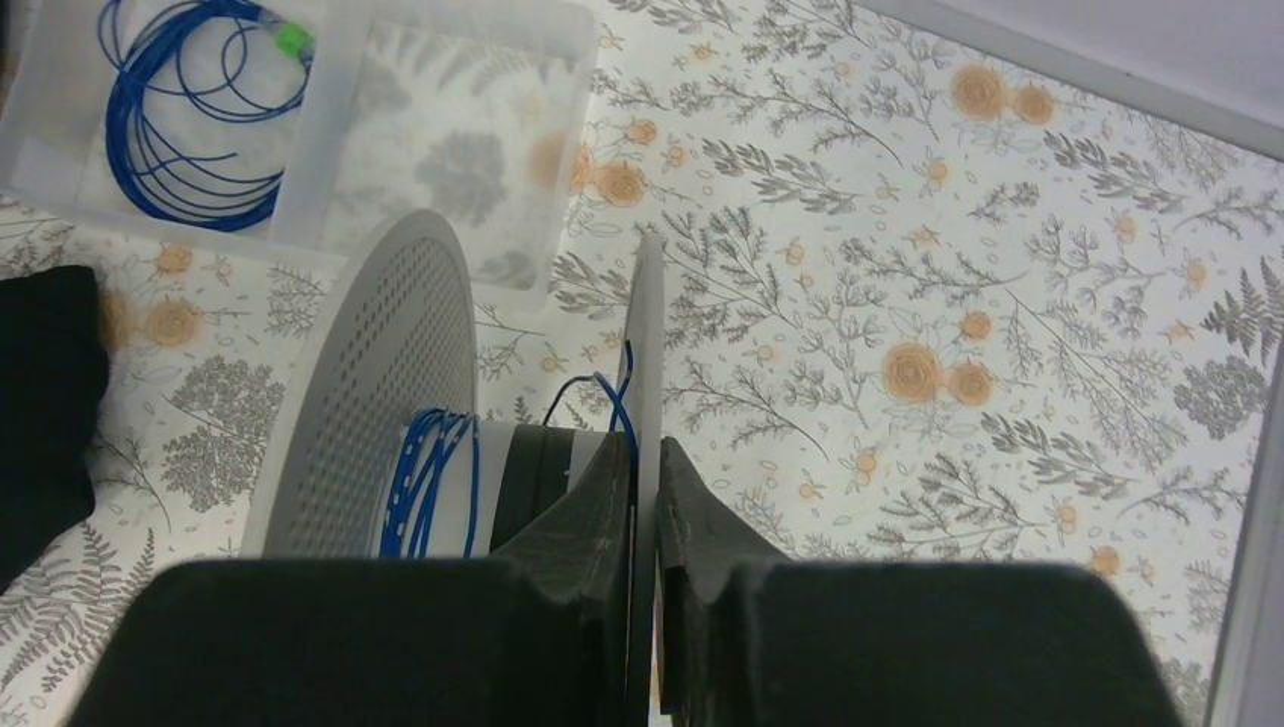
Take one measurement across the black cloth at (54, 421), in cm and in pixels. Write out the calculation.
Real size ≈ 14.9 cm
Edge pixels: (54, 268), (54, 538)
Size in pixels = 538 − 268 = 270 px
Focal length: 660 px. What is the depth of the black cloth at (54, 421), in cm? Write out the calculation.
Distance = focal length × real size ÷ size in pixels = 660 × 14.9 ÷ 270 = 36.4 cm
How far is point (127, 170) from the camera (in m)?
0.385
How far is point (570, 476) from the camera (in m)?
0.175
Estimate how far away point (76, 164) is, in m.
0.381
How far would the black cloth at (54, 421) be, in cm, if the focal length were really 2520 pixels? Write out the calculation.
Distance = focal length × real size ÷ size in pixels = 2520 × 14.9 ÷ 270 = 139.1 cm
